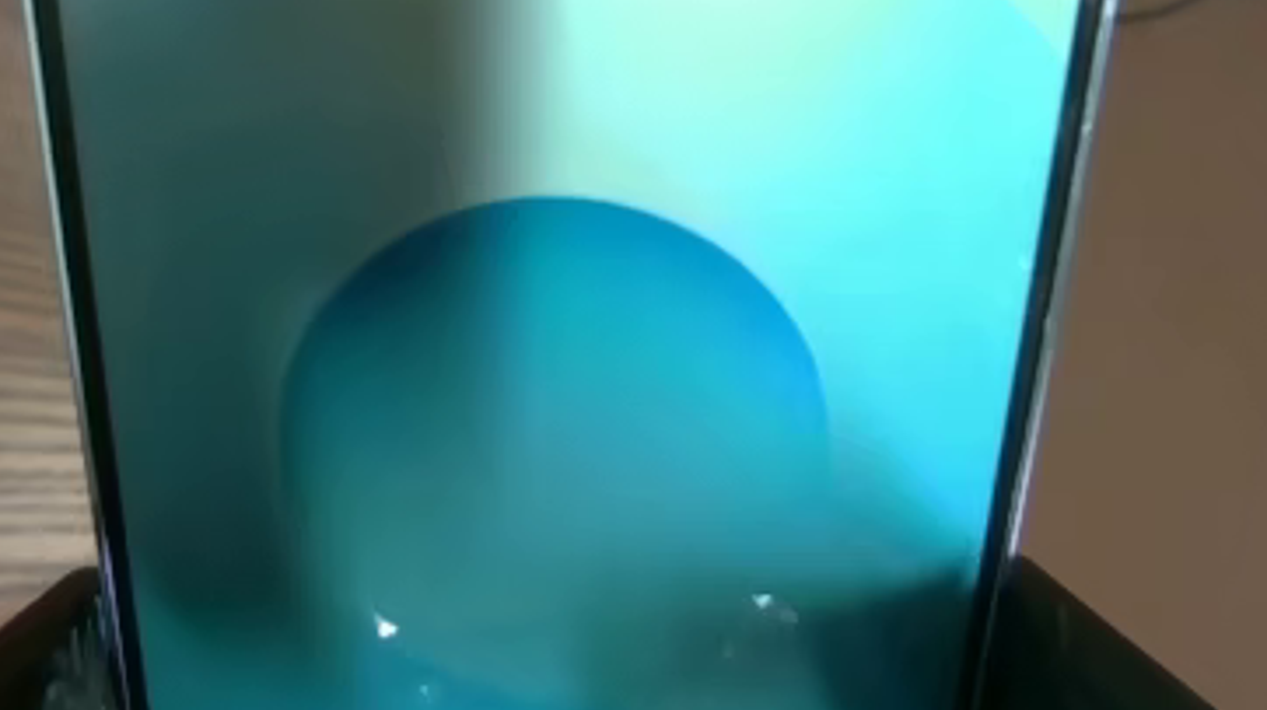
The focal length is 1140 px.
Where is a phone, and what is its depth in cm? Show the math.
Location: (572, 85)
Edge pixels: (68, 318), (1051, 318)
Apparent size = 1051 - 68 = 983 px
True size ≈ 7.3 cm
Depth = focal length * true size / apparent size = 1140 * 7.3 / 983 = 8.5 cm
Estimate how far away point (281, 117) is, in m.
0.080
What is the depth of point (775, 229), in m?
0.081
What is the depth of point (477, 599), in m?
0.092
